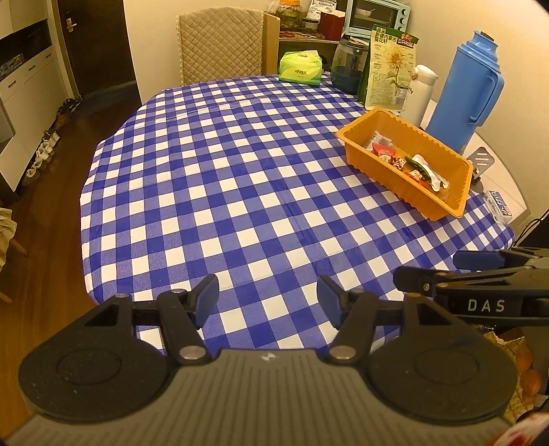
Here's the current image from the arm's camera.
**Question:** Point column 324, row 69 — depth?
1: 56 centimeters 2: 119 centimeters 3: 253 centimeters
**Answer:** 2

**Question:** Point column 336, row 162 — depth?
1: 12 centimeters 2: 24 centimeters 3: 6 centimeters 4: 50 centimeters
**Answer:** 4

**Question:** Point column 208, row 328 — depth?
1: 29 centimeters 2: 6 centimeters 3: 62 centimeters 4: 14 centimeters
**Answer:** 1

**Question:** Point column 450, row 139 — depth?
1: 51 centimeters 2: 31 centimeters 3: 137 centimeters 4: 84 centimeters
**Answer:** 1

**Question:** Point column 248, row 182 — depth?
1: 7 centimeters 2: 45 centimeters 3: 25 centimeters 4: 14 centimeters
**Answer:** 2

**Question:** Point column 291, row 336 — depth?
1: 21 centimeters 2: 58 centimeters 3: 41 centimeters 4: 29 centimeters
**Answer:** 4

**Question:** What depth would a depth sensor at the camera report for point column 182, row 53?
1: 104 centimeters 2: 198 centimeters
**Answer:** 1

**Question:** Kindly provide the distance between point column 336, row 162 and point column 324, row 69.
1: 190 centimeters 2: 100 centimeters
**Answer:** 2

